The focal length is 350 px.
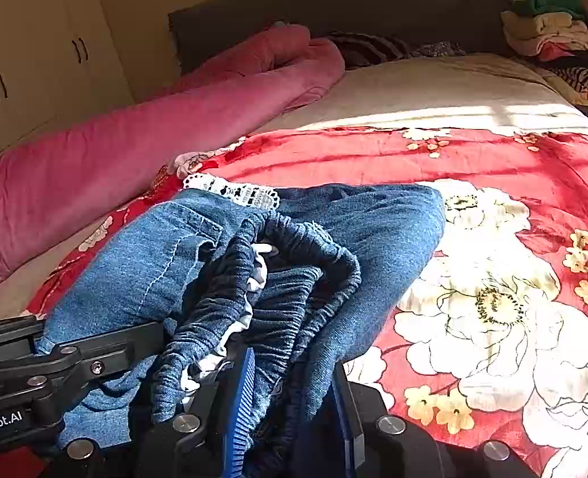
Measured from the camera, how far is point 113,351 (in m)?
0.119

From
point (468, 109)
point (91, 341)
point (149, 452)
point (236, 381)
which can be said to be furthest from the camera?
point (468, 109)

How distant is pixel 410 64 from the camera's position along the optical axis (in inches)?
51.32

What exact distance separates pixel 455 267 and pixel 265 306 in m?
0.224

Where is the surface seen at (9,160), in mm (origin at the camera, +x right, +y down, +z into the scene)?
(-588, -180, 540)

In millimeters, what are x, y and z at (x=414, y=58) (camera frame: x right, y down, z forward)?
(569, -871, 1447)

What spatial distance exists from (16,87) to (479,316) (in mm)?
2705

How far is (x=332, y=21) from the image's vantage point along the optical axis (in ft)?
5.541

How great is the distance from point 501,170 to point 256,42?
1238 mm

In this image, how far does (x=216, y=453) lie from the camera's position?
0.066 m

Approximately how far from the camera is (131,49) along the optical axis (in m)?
2.344

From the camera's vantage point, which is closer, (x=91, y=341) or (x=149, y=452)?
(x=149, y=452)

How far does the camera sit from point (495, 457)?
58mm

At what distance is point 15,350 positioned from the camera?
127 mm

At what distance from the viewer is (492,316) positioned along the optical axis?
0.233 meters

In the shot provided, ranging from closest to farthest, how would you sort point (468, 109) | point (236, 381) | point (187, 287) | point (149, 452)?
point (149, 452) < point (236, 381) < point (187, 287) < point (468, 109)

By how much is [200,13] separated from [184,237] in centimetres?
241.5

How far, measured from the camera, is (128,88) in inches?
101.01

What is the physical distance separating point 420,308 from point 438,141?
360 millimetres

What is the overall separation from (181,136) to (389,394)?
0.670m

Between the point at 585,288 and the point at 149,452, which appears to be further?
the point at 585,288

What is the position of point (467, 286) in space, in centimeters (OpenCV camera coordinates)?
(14.5, 3.7, 26.5)

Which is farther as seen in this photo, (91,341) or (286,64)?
(286,64)
